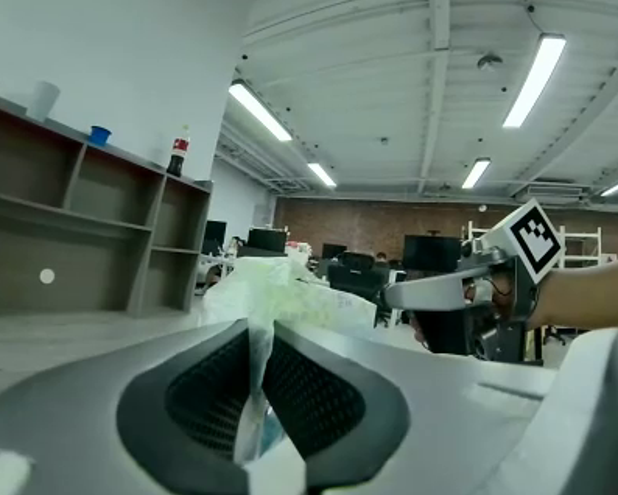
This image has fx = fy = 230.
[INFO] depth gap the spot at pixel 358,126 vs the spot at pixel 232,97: 0.64 m
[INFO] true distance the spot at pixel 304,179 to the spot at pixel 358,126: 1.83 m
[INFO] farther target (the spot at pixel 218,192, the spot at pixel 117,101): the spot at pixel 218,192
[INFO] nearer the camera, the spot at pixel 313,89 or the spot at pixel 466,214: the spot at pixel 313,89
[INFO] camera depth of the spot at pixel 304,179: 4.71 m
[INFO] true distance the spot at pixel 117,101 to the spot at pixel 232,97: 2.37 m
